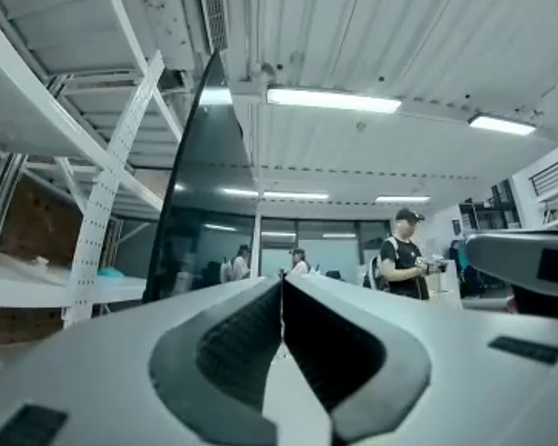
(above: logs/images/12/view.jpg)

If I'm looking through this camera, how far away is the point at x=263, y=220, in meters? Approximately 5.77 m.
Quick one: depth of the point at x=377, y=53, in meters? The camera is 1.57 m from the point at x=377, y=53.
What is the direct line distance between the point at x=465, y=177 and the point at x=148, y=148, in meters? Roughly 5.60 m.
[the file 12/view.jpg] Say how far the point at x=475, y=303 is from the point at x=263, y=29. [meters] Approximately 6.36 m.
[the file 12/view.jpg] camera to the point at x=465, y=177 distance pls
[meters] That's 4.14 m.
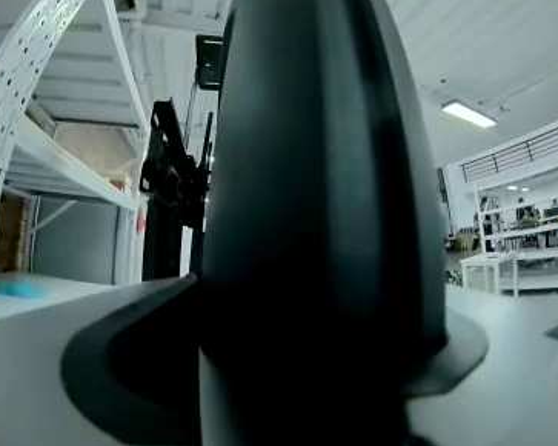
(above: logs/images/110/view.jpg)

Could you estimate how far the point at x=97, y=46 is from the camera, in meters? It's roughly 0.48 m from the lens.
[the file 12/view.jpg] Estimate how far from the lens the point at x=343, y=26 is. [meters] 1.34 m from the camera.
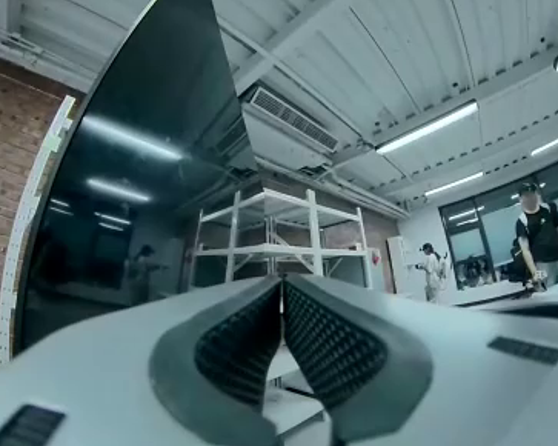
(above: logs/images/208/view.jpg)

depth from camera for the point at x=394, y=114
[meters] 2.39 m.
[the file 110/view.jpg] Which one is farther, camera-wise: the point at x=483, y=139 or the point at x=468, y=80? The point at x=483, y=139, by depth.
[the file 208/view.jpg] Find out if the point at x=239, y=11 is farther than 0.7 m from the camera Yes.
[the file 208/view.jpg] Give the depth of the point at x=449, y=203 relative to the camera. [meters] 5.21 m.
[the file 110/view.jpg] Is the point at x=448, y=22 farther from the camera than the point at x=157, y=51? No.
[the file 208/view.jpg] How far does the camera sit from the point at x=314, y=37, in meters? The point at x=314, y=37 sits about 1.42 m away.
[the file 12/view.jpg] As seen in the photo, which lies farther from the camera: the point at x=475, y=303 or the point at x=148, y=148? Farther: the point at x=475, y=303
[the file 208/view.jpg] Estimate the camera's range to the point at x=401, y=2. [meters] About 1.07 m from the camera.
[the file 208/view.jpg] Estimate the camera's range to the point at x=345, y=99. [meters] 2.13 m.
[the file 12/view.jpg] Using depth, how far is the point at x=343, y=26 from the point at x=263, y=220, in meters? Roughly 4.75 m in a straight line.
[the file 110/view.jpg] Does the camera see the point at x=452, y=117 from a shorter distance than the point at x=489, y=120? No.
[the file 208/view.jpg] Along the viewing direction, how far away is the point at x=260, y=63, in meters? Close to 1.44 m.
